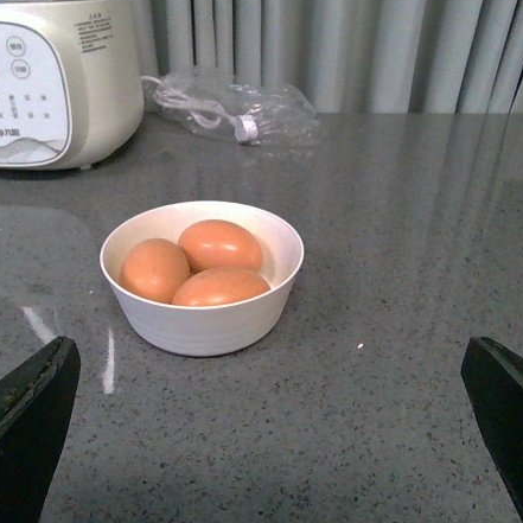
State the distance between the gripper fingertips and the white bowl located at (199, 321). Round it.
Answer:
5in
What's the approach distance from the fingertips to the cooker?
A. 14in
B. 21in
Answer:
A
How close are the fingertips to the egg, distance-wise?
A. 8in
B. 13in
C. 21in
D. 35in
Answer:
A
is the cooker more right than the gripper fingers
A. No
B. Yes
Answer:
A
